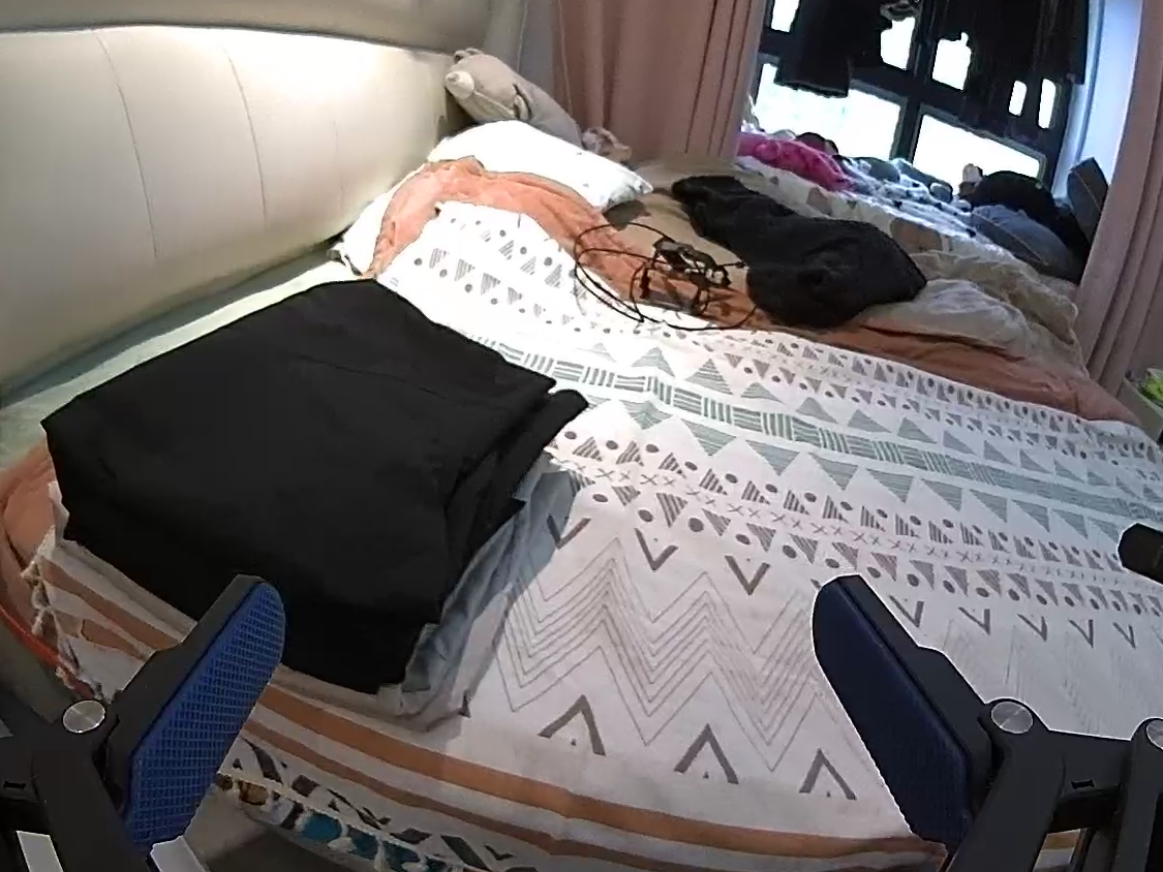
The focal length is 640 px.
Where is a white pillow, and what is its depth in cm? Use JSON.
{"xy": [513, 149], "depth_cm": 118.3}
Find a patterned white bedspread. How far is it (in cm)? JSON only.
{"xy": [650, 745], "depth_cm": 31.4}
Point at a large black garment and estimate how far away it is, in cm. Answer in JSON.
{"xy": [334, 447], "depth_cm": 34.7}
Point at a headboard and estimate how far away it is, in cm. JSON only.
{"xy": [116, 79], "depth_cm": 52.9}
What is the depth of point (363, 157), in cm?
105.3
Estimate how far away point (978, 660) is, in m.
0.404
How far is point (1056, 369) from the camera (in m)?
1.091
